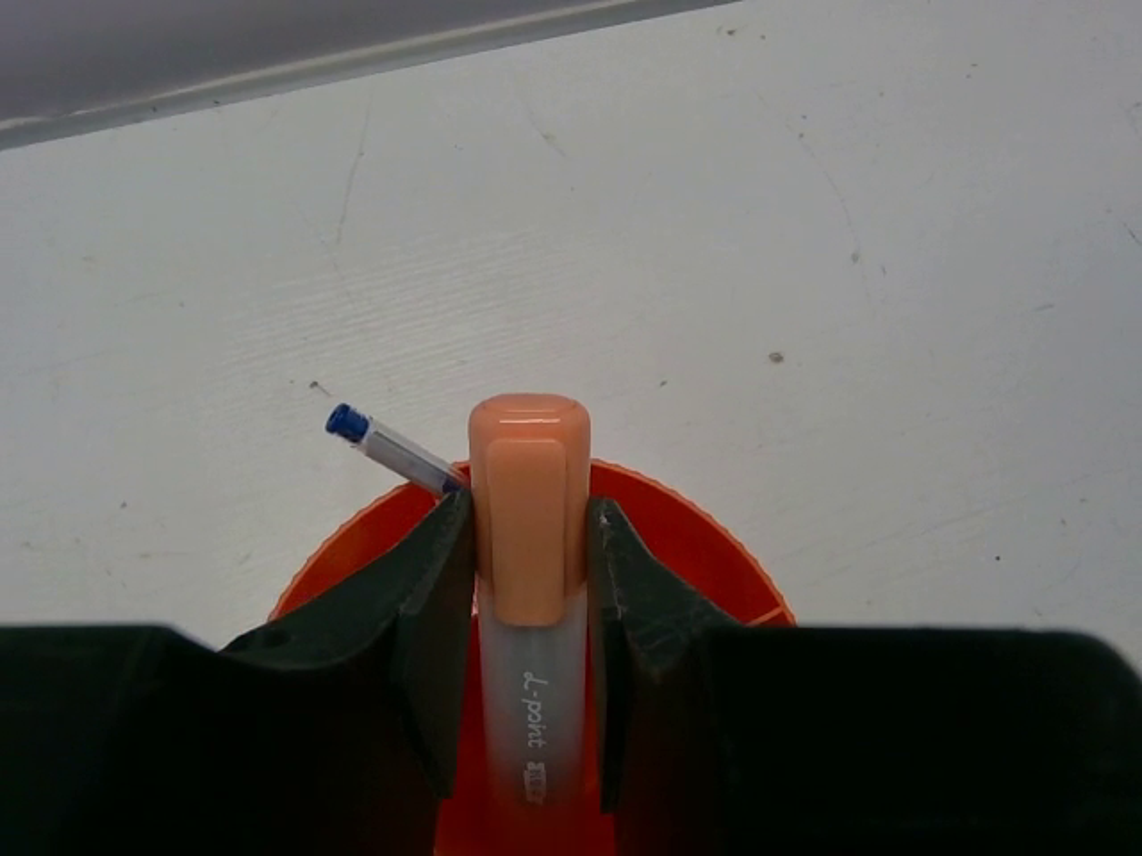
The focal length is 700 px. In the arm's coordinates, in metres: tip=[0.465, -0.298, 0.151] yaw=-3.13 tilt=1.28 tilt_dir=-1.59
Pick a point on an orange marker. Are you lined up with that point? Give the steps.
Orange marker: pixel (529, 441)
Where the gripper would land, going straight down: (532, 513)
Error right in the picture ≈ -0.002 m
Error up in the picture ≈ 0.007 m
Picture right, in the arm's axes = (cos(yaw), sin(yaw)) = (cos(-3.13), sin(-3.13)) = (-1.000, -0.012)
Picture up, in the arm's axes = (-sin(yaw), cos(yaw)) = (0.012, -1.000)
Move = error right × picture right + error up × picture up = -0.002 × (-1.000, -0.012) + 0.007 × (0.012, -1.000) = (0.002, -0.007) m
New position = tip + move = (0.465, -0.298) + (0.002, -0.007) = (0.467, -0.305) m
Length of the move = √(0.002² + (-0.007)²) = 0.007 m
Lined up (within 0.02 m)? 0.007 < 0.02, so yes
